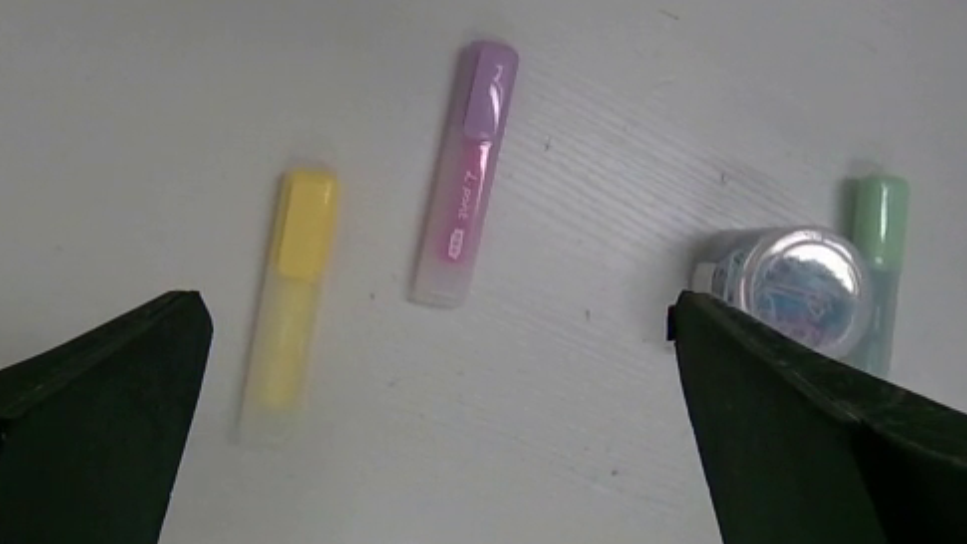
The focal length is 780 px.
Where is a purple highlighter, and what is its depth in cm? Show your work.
Location: (489, 62)
Endpoints: (437, 306), (493, 43)
Size in pixels = √((493 − 437)² + (306 − 43)²) = 269 px
Actual size ≈ 11.7 cm
Depth = focal length × actual size / size in pixels = 780 × 11.7 / 269 = 33.9 cm
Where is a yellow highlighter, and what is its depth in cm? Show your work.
Location: (312, 190)
Endpoints: (264, 440), (315, 168)
Size in pixels = √((315 − 264)² + (440 − 168)²) = 277 px
Actual size ≈ 11.6 cm
Depth = focal length × actual size / size in pixels = 780 × 11.6 / 277 = 32.7 cm
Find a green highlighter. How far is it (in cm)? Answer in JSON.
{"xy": [884, 196], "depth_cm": 36.9}
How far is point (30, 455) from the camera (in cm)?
9.0
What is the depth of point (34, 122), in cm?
31.7
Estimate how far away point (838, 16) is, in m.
0.385
